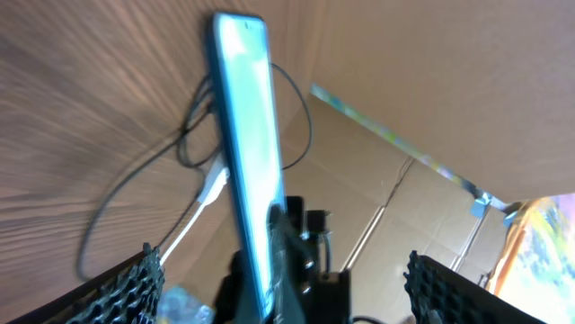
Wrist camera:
### Report the distance the phone lies ahead of the fingertips along the gripper's heading.
51 mm along the approach axis.

### Operator question: how far should I jog the arm left/right and up/down to center on the phone?
I'd say 19 mm left and 61 mm up.

